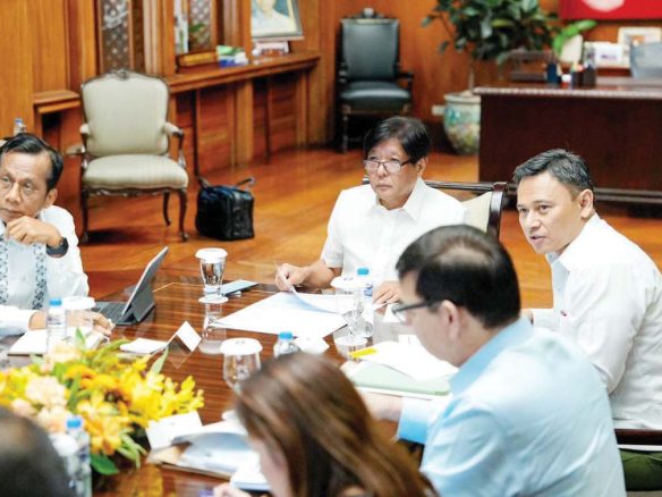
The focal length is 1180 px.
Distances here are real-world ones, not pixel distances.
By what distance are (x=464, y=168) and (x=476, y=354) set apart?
8.06 meters

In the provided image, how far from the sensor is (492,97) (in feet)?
27.0

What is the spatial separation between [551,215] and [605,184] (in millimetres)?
5267

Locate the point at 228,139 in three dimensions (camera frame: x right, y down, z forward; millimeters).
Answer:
(-870, -928, 9996)

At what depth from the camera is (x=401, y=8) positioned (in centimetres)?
1141

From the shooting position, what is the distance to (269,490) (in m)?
2.12

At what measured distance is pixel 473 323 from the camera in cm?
208

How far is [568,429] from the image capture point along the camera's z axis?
206cm

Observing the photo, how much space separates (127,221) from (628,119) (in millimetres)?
3475

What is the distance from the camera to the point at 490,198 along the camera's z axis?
13.0 ft

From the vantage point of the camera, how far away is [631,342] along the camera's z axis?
2.95m

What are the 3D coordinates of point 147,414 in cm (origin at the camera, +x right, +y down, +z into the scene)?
(-35, 32, 225)

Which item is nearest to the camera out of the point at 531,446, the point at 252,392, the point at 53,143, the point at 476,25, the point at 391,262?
the point at 252,392

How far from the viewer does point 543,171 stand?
10.5 feet

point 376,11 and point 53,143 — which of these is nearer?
point 53,143

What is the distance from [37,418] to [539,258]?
5163 mm

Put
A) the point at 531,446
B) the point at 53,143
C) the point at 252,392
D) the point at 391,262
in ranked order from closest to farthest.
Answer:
the point at 252,392 < the point at 531,446 < the point at 391,262 < the point at 53,143

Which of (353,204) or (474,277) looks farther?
(353,204)

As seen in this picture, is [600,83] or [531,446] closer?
[531,446]

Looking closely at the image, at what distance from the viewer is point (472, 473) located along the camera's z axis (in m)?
2.02

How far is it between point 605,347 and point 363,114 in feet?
26.3

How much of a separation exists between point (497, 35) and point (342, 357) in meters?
7.81

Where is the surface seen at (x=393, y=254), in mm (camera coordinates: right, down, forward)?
(216, 21, 4055)
